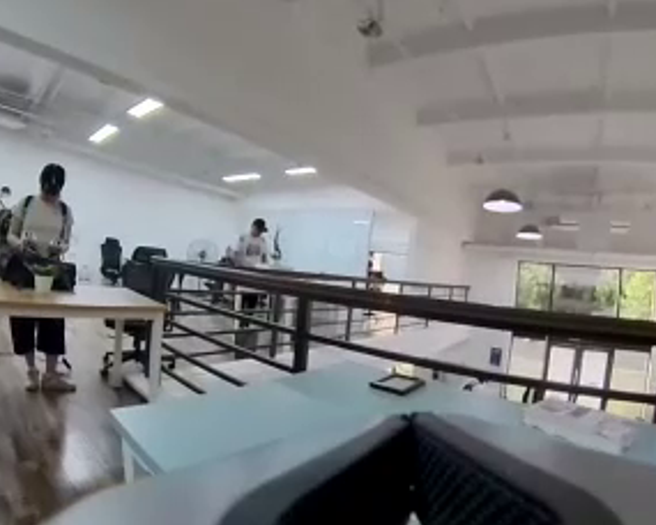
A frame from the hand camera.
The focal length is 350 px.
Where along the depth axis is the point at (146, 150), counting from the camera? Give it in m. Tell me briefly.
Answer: The depth is 5.18 metres.
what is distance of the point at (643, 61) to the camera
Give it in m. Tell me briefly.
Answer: It's about 2.30 metres away.
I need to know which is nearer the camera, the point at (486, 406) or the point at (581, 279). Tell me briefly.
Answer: The point at (486, 406).
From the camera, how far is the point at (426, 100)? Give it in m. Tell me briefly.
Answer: I'd say 4.28 metres.
